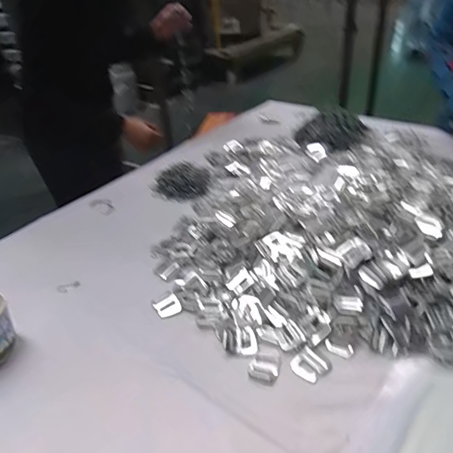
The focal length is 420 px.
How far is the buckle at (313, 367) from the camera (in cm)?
53.6
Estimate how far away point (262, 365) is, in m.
0.54
